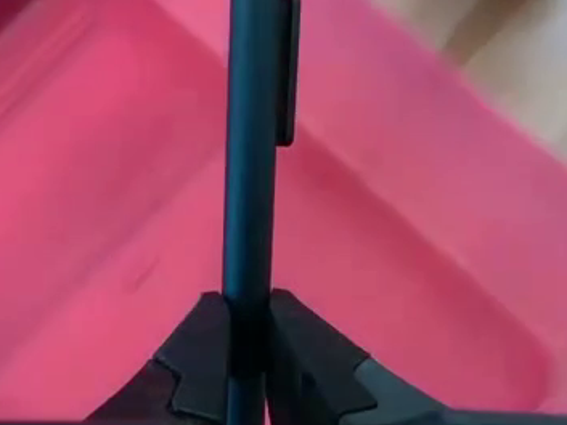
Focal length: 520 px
Camera-to-black pen near (x=244, y=177) range?
(A) 2in (B) 4in
-> (B) 4in
how much behind the point at (x=220, y=363) is the point at (x=148, y=18)
(A) 9in (B) 5in (C) 3in
-> (B) 5in
Between the point at (x=448, y=42) and the point at (x=110, y=162), which is at greater depth?
(A) the point at (x=110, y=162) (B) the point at (x=448, y=42)
-> (B) the point at (x=448, y=42)
How far is the point at (x=110, y=162) located from the black pen near (x=244, y=177)?
(A) 4in (B) 2in
-> (A) 4in
